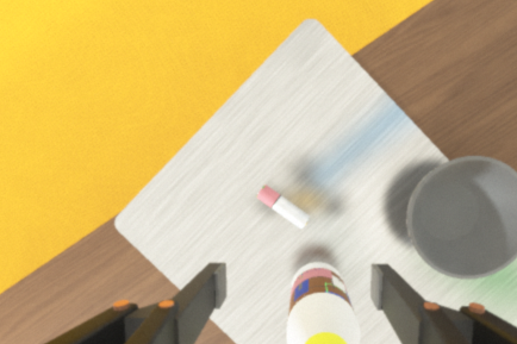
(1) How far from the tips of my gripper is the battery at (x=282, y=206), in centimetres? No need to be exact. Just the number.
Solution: 11
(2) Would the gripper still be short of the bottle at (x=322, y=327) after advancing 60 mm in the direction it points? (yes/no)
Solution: No
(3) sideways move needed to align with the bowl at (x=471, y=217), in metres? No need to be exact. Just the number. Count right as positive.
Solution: 0.16
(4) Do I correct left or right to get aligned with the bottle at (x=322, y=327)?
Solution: right
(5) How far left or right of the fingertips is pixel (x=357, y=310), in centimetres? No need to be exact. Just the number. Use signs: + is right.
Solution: 6
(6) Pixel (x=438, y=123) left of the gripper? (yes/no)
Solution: No
